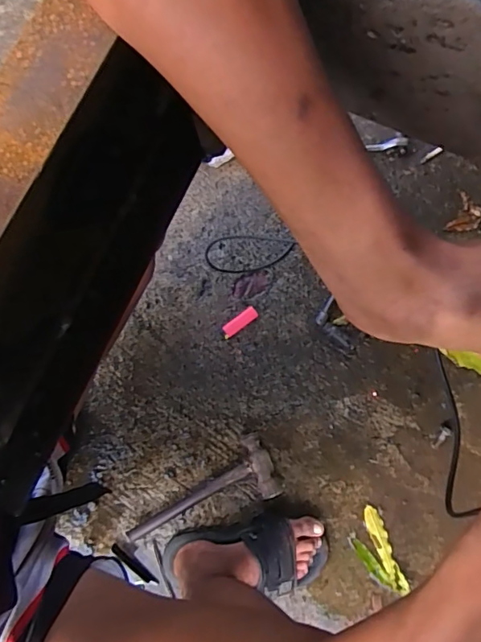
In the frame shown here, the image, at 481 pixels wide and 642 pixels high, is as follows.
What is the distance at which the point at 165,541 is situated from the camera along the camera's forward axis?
0.82 metres

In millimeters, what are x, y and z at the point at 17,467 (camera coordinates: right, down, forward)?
(-142, 93, 312)

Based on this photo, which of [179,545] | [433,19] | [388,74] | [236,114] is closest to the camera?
[236,114]

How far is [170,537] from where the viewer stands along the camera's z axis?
2.701ft

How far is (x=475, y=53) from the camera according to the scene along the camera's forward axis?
0.21 meters

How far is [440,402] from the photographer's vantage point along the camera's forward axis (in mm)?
867

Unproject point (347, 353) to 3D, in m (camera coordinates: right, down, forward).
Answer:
(0.188, 0.058, 0.868)

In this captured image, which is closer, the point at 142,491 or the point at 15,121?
the point at 15,121

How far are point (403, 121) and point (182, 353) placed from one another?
64.9cm

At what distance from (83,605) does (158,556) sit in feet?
1.26

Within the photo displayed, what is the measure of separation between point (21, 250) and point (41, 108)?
0.261ft

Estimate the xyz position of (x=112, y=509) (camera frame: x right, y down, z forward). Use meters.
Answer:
(-0.219, 0.321, 0.837)

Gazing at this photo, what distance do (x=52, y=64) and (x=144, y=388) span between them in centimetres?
71.4

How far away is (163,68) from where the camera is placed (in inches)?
7.44

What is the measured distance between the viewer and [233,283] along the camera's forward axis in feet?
2.94

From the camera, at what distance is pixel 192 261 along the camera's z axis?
901mm

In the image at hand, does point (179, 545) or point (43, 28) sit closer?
point (43, 28)

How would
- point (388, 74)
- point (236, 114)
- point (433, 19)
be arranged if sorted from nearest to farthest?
point (236, 114) < point (433, 19) < point (388, 74)

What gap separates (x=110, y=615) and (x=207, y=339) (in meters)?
0.51

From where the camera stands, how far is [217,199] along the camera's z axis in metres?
0.92

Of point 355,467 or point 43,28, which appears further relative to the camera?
point 355,467

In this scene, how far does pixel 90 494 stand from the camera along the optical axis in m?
0.61

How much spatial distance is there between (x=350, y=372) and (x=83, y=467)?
19.40 inches
